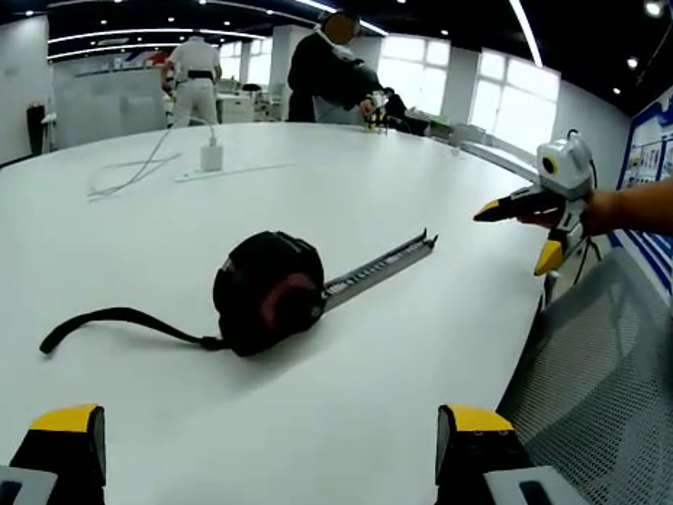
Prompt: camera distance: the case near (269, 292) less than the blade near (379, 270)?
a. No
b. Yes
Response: b. Yes

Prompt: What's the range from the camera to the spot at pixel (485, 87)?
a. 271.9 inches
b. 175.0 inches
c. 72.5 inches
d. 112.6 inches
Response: b. 175.0 inches

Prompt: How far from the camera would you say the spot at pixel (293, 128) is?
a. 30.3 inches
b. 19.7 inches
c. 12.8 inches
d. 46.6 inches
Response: d. 46.6 inches

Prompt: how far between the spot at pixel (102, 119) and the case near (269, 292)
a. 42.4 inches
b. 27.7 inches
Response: a. 42.4 inches

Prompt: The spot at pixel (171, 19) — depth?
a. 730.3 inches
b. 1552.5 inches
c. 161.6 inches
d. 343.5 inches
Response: c. 161.6 inches

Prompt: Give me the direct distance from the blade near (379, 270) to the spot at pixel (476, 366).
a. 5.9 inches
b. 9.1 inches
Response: a. 5.9 inches

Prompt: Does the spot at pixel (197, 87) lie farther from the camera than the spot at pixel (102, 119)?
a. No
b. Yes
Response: b. Yes

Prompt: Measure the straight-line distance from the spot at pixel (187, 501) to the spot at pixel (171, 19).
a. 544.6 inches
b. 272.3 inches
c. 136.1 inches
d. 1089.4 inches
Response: b. 272.3 inches

